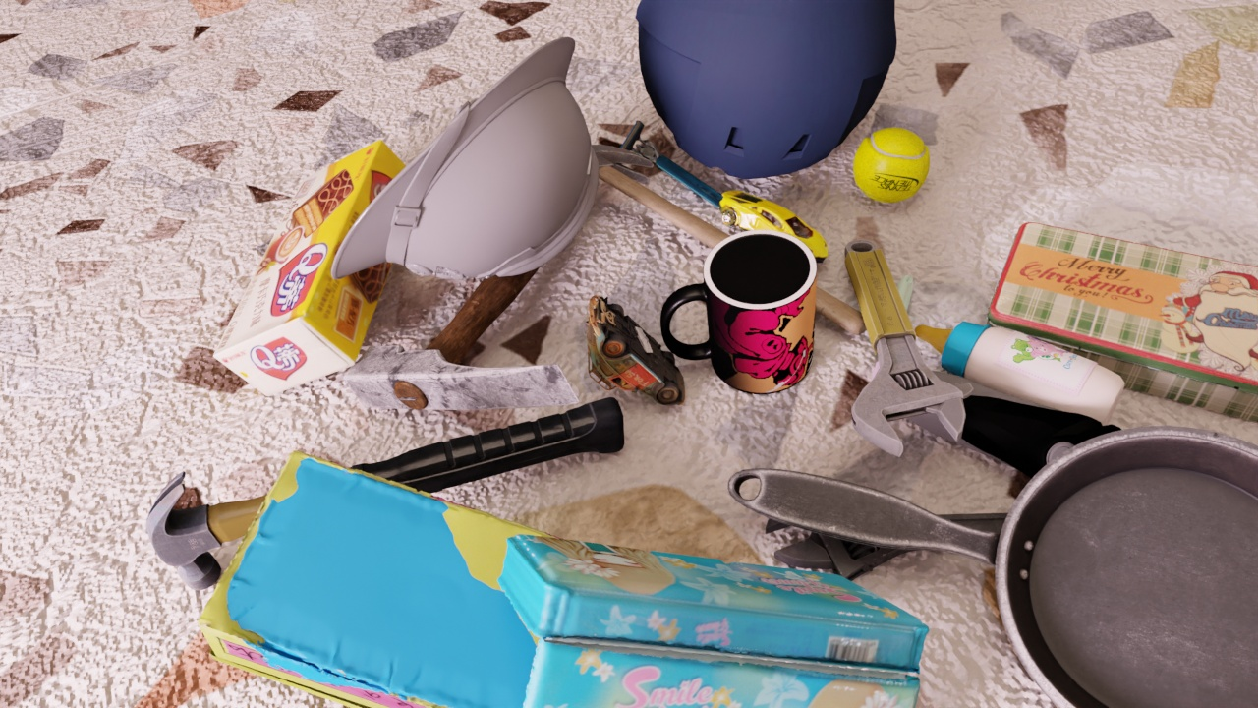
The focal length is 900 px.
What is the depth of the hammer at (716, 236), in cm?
78.6
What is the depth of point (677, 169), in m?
0.866
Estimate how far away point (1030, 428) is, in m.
0.598
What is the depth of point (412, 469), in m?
0.627
